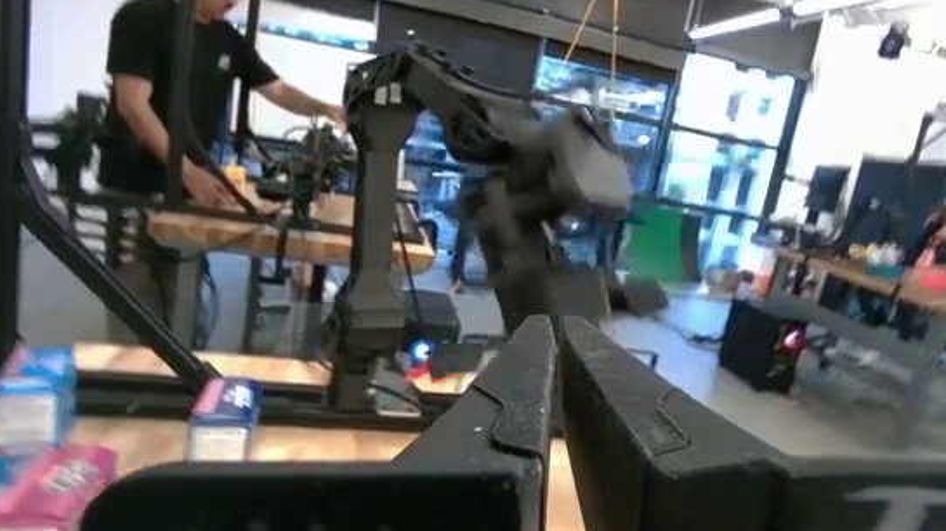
Compared with the blue cereal box at [228, 406], the jaws are further to the right in the image.
The move from the blue cereal box at [228, 406] to the pink Raisin Bran cereal box at [26, 530] in camera left/right, up/down and forward/back is 3.3 cm left, 2.5 cm down and 14.7 cm back.
